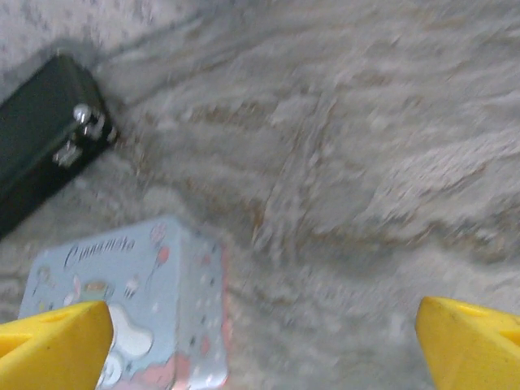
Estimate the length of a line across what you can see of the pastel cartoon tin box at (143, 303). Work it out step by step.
True span ~ 18.4 cm
Opposite edges: (22, 303), (224, 303)
Span in the image = 224 - 22 = 202 px
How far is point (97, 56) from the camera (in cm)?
58.5
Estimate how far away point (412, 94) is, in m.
0.291
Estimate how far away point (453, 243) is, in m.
0.229
